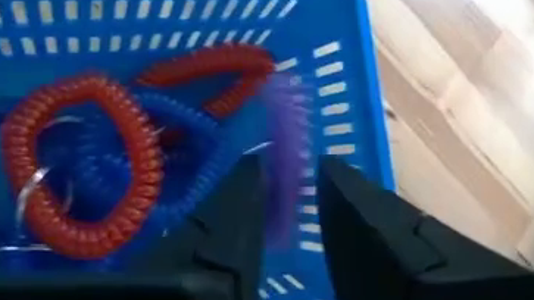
After a horizontal flip of this photo, the red coil at (81, 238) would be on which side of the gripper: left or right? -> right
Would shifting the gripper to the left, as the camera sees it, shrink its sideways misalignment with the red coil at (81, 238)? -> yes
